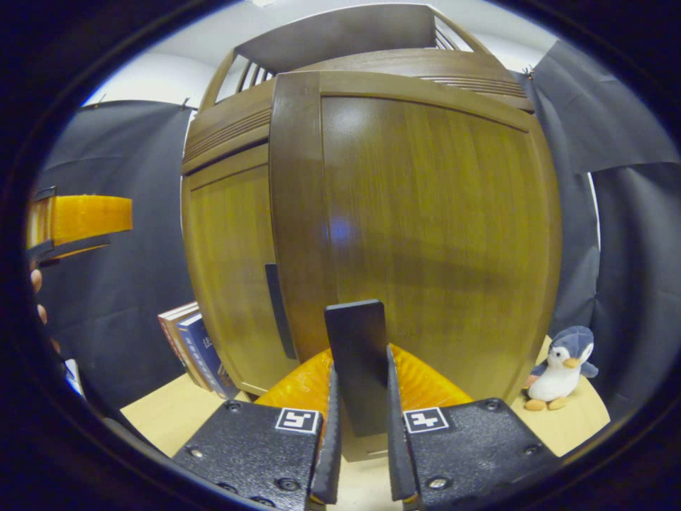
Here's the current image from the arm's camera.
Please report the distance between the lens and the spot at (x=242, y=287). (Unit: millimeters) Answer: 312
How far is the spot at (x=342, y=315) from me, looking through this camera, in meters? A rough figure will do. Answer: 0.11
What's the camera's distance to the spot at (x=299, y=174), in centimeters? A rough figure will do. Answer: 14
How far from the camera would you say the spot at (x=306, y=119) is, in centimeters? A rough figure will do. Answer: 13
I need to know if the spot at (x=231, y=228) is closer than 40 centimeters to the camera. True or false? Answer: True.
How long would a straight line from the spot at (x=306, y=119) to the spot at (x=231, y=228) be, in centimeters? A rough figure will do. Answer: 22
